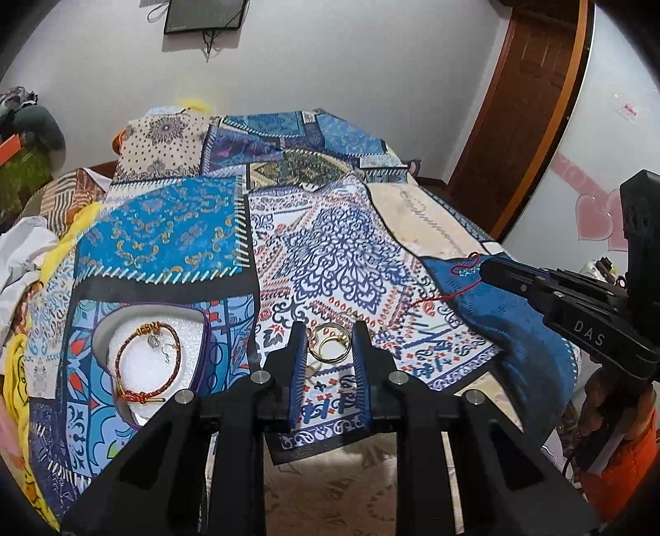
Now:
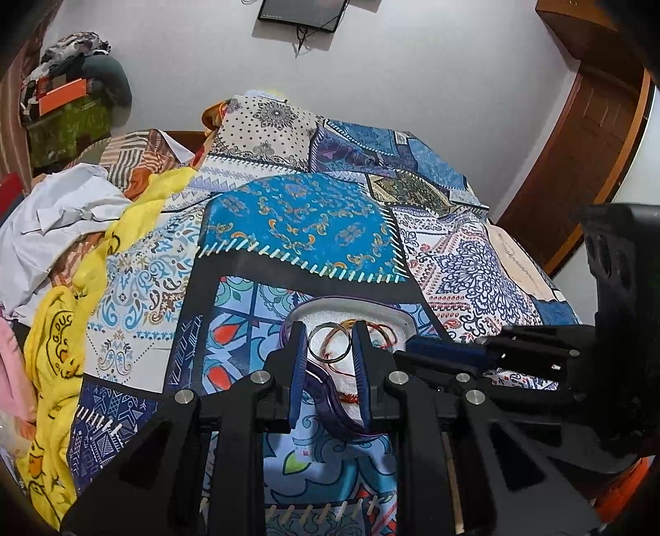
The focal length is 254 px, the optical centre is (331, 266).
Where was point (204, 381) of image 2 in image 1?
[68, 385]
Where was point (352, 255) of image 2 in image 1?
[190, 256]
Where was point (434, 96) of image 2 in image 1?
[356, 68]
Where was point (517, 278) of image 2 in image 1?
[414, 238]
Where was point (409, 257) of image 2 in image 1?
[258, 243]
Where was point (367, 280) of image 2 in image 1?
[201, 279]
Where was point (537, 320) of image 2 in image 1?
[427, 289]
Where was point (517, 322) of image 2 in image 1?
[377, 299]
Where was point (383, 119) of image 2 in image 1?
[306, 101]
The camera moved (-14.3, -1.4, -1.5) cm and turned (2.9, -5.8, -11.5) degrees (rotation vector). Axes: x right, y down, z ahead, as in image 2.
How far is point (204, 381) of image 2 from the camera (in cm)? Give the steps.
Match in image 1: (68, 385)
Lens distortion: too large to triangulate
Depth by eye ≈ 13.6 cm
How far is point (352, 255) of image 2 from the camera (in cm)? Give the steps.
Match in image 1: (190, 256)
Lens distortion: too large to triangulate
Depth by eye ≈ 26.8 cm
